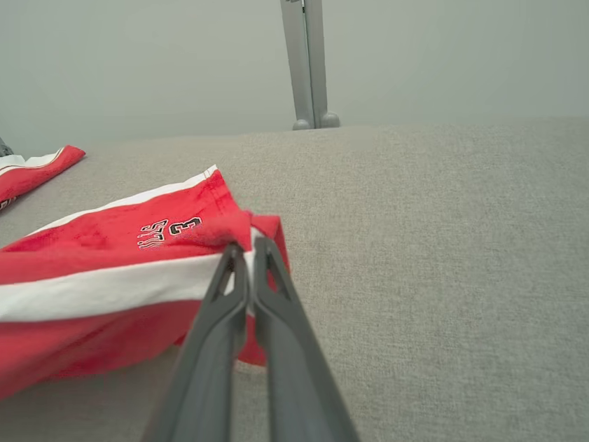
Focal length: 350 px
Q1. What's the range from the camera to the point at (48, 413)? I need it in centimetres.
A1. Roughly 21.1 cm.

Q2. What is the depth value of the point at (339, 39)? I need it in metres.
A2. Roughly 0.647 m.

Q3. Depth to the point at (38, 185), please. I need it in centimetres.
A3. Roughly 42.2 cm.

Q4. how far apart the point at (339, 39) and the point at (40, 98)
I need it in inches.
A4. Roughly 30.0 in.

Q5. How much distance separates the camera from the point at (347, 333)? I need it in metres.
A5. Roughly 0.231 m.

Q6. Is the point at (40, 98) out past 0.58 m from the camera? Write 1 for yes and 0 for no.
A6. 1

